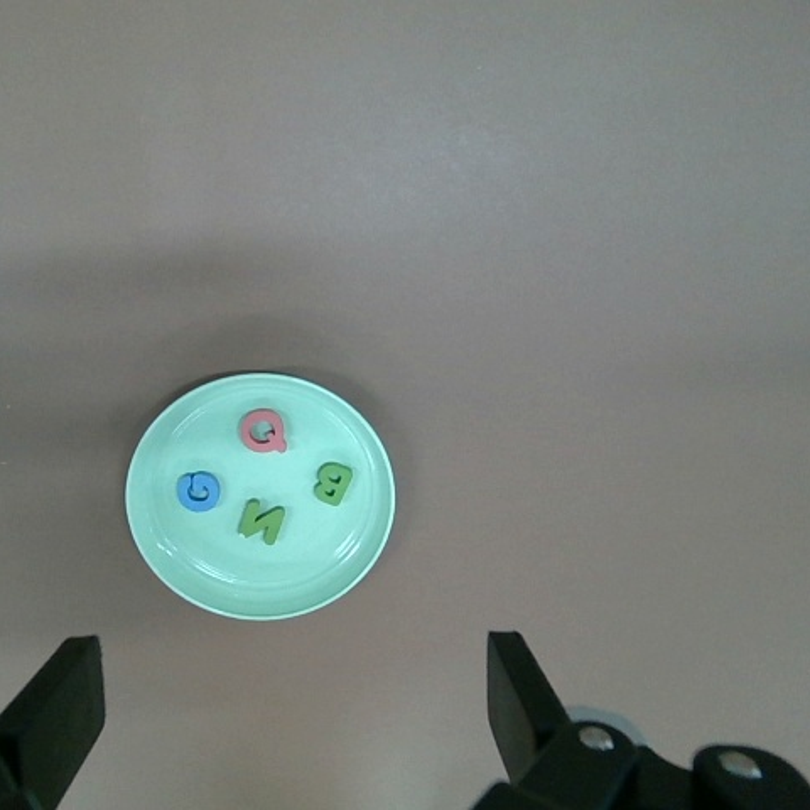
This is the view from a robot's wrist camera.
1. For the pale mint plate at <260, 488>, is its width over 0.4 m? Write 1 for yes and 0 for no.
0
